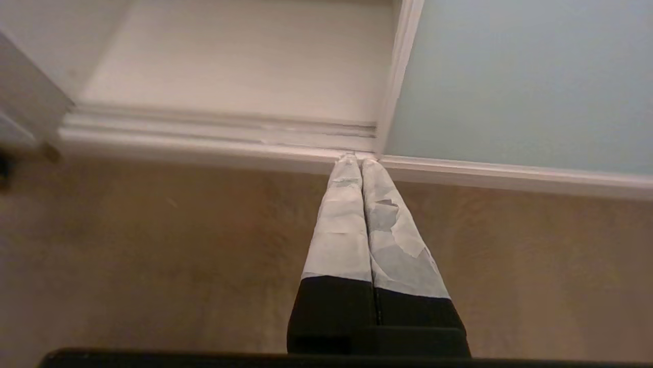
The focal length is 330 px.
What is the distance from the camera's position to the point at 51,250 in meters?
0.724

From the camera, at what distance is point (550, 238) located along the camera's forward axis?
76.9 cm

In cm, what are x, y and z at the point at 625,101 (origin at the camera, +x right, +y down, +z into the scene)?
(51.9, -14.4, 56.4)

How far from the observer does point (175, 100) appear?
802 mm

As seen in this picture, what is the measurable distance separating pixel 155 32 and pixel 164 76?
0.523ft

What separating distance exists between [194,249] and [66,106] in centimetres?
46.9

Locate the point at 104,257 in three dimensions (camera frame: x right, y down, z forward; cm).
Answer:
(-49.2, 15.9, 71.4)

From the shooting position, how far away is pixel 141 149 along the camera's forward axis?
0.786 m

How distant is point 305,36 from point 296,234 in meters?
0.533

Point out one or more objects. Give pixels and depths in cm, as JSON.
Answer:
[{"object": "sliding wardrobe door", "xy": [521, 76], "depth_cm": 51.5}]

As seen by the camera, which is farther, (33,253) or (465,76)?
(33,253)

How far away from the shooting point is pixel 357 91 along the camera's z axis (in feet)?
2.652

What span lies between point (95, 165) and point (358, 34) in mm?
762

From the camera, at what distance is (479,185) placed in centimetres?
81.3

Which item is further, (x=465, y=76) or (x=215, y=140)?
(x=215, y=140)

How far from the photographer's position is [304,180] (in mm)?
793

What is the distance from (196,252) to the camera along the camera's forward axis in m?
0.714
